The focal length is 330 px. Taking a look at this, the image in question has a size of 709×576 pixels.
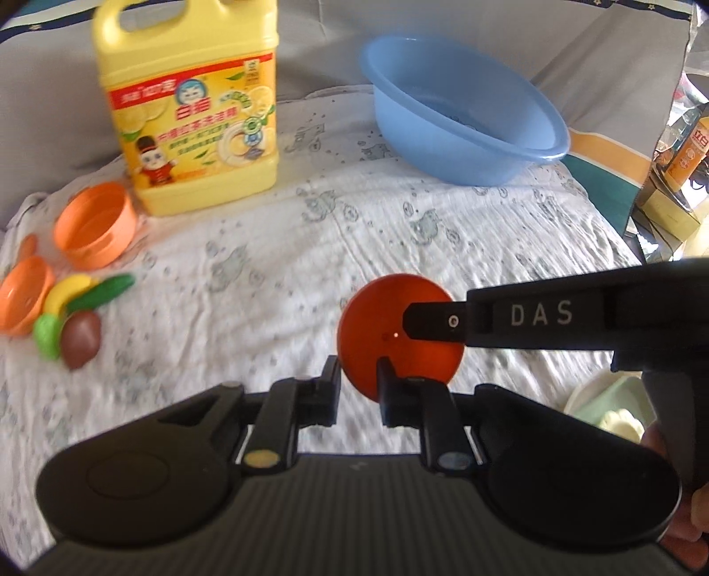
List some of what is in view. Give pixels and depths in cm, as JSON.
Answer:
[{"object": "yellow detergent jug", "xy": [193, 111], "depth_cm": 21.2}, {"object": "blue basin", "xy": [461, 111], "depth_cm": 44.8}, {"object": "light-orange bowl", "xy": [95, 224], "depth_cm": 26.1}, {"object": "pale green container", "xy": [614, 406], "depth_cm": 22.2}, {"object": "small dark-orange bowl", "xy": [390, 328], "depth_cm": 14.8}]

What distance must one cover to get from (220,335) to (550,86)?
2.088ft

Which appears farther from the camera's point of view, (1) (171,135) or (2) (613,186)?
(2) (613,186)

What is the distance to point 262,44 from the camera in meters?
0.195

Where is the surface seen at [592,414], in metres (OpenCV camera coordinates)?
(0.201, 0.112, 0.213)

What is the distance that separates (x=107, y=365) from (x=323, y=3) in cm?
46.4

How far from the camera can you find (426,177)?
13.95 inches

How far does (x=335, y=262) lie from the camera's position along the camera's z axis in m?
0.281

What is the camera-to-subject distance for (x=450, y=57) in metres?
0.385

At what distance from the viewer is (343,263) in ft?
0.921

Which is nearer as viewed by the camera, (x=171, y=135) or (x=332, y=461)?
(x=332, y=461)

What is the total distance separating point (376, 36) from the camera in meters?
0.365

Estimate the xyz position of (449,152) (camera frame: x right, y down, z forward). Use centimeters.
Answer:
(9.3, -13.3, 30.6)

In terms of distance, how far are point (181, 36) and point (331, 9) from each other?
256mm

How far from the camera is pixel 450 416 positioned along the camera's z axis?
78 millimetres

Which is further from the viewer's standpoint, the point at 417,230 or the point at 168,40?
the point at 417,230

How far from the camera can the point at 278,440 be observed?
0.222ft

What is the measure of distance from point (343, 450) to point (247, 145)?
0.851ft
